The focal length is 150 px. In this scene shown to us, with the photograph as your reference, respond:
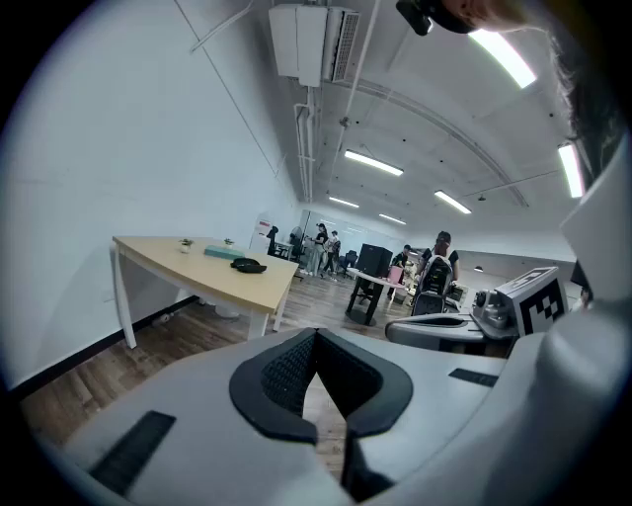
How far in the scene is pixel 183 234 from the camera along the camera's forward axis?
1.062m

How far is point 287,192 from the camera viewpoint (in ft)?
14.108

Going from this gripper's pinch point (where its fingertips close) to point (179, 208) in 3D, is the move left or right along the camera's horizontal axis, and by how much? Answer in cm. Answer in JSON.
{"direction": "left", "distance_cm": 113.1}

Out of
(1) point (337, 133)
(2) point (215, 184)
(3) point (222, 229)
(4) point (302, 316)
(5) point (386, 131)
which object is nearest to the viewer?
(2) point (215, 184)

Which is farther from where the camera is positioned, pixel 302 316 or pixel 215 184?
pixel 302 316

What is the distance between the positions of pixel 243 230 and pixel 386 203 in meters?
5.033

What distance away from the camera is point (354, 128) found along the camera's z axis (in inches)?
107.69

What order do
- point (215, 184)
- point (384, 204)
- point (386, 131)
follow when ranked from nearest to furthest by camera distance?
1. point (215, 184)
2. point (386, 131)
3. point (384, 204)

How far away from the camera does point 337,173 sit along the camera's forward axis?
15.830 ft

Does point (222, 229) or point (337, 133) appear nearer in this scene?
point (222, 229)

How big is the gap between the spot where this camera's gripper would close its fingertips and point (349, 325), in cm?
221.7

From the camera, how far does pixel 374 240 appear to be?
17.122 feet

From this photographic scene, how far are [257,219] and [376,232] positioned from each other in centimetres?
419.0

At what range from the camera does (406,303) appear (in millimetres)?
4020

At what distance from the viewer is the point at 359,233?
5256 millimetres

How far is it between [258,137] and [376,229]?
4.694m

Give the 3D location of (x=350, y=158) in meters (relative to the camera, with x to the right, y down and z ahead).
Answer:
(0.999, -2.756, 3.857)

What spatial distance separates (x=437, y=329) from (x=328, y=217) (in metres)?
5.315

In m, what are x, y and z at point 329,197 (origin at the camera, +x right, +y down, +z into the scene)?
(0.491, -2.028, 5.177)

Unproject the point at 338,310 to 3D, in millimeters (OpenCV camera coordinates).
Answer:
(392, 1008, 2486)

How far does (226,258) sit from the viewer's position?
85.1 cm

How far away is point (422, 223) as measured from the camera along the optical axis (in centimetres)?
480.5

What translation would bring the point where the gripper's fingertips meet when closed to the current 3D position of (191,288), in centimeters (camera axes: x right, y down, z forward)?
(-47.0, 7.6, 34.0)

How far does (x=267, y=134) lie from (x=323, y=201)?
3.432 m

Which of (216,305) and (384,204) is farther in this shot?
(384,204)

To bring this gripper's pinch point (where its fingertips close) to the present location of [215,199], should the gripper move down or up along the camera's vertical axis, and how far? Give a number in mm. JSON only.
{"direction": "up", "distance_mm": 644}

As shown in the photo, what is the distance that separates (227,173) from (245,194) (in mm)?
558
